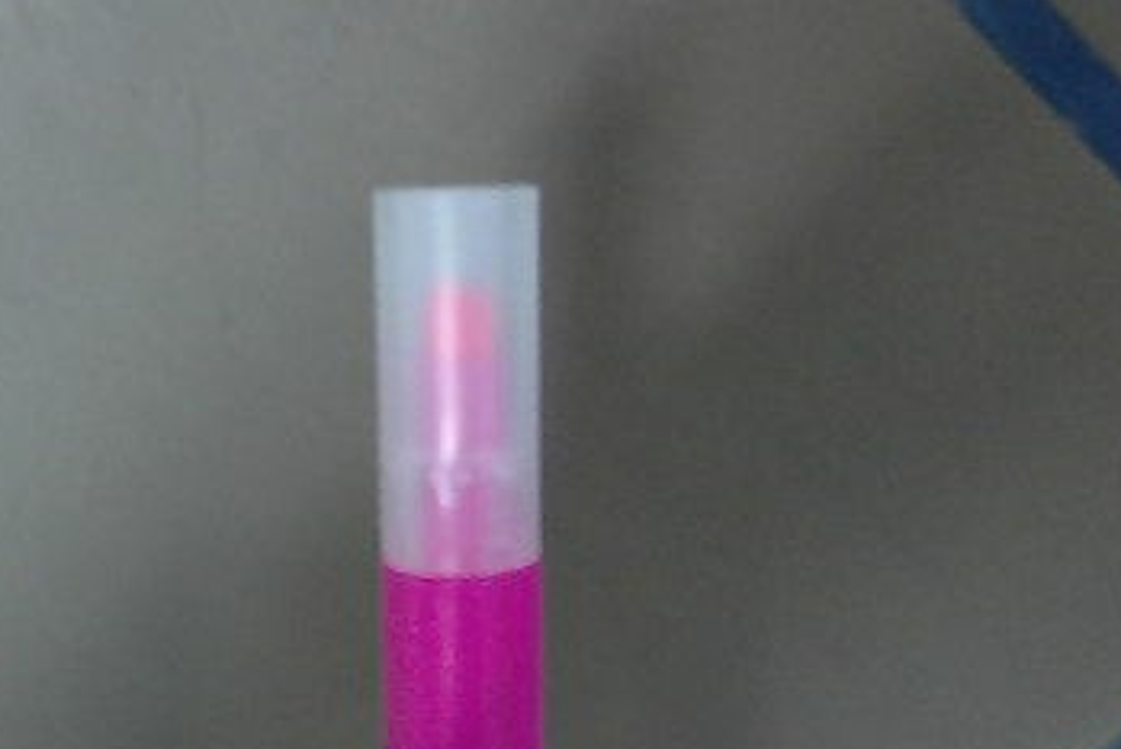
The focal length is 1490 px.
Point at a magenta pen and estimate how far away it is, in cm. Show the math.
Position in the image: (454, 249)
Edge pixels: (386, 685), (537, 684)
Size in the image = √((537 - 386)² + (685 - 684)²) = 151 px
Actual size ≈ 1.5 cm
Depth = focal length × actual size / size in the image = 1490 × 1.5 / 151 = 14.8 cm
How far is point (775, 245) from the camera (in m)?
0.23
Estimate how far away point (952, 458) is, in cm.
23.6
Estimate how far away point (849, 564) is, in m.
0.24
